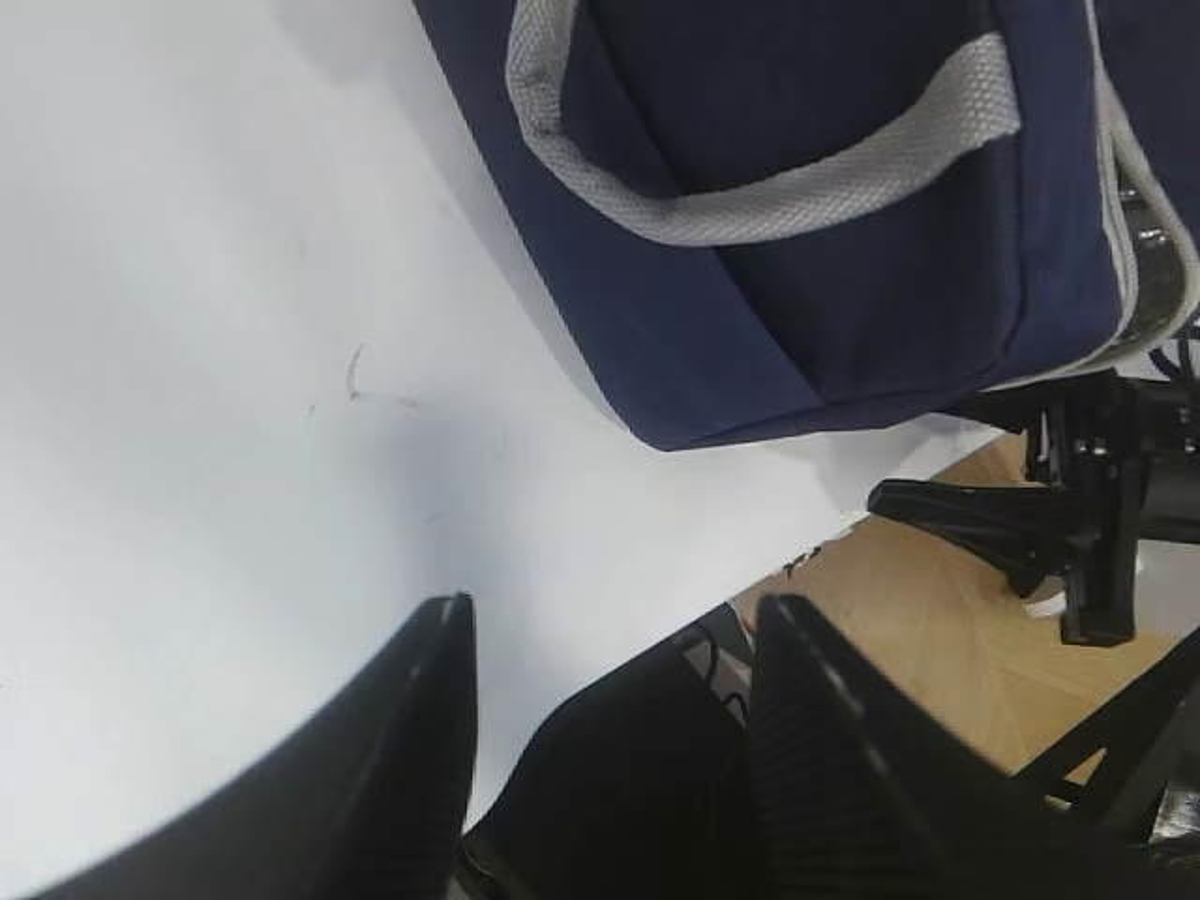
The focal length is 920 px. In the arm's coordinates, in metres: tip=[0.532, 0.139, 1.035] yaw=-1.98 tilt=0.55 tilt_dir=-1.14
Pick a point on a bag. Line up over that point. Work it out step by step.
Bag: pixel (801, 216)
Spot straight below the gripper: (363, 517)
Gap right in the picture ≈ 0.083 m
Gap up in the picture ≈ 0.085 m
Picture right, in the arm's axes = (cos(yaw), sin(yaw)) = (cos(-1.98), sin(-1.98)) = (-0.398, -0.917)
Picture up, in the arm's axes = (-sin(yaw), cos(yaw)) = (0.917, -0.398)
Move = gap right · picture right + gap up · picture up = 0.083 · (-0.398, -0.917) + 0.085 · (0.917, -0.398) = (0.045, -0.110) m
Goal = tip + move = (0.532, 0.139) + (0.045, -0.110) = (0.577, 0.029) m
Distance to move = √(0.045² + (-0.110)²) = 0.119 m
Lined up to begin with (within 0.02 m)? 0.119 ≥ 0.02, so no
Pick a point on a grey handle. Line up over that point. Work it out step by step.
Grey handle: pixel (964, 111)
Spot straight below the gripper: (363, 517)
Gap right in the picture ≈ 0.095 m
Gap up in the picture ≈ 0.099 m
Picture right, in the arm's axes = (cos(yaw), sin(yaw)) = (cos(-1.98), sin(-1.98)) = (-0.398, -0.917)
Picture up, in the arm's axes = (-sin(yaw), cos(yaw)) = (0.917, -0.398)
Move = gap right · picture right + gap up · picture up = 0.095 · (-0.398, -0.917) + 0.099 · (0.917, -0.398) = (0.053, -0.127) m
Goal = tip + move = (0.532, 0.139) + (0.053, -0.127) = (0.585, 0.012) m
Distance to move = √(0.053² + (-0.127)²) = 0.138 m
Lined up to begin with (within 0.02 m)? 0.138 ≥ 0.02, so no
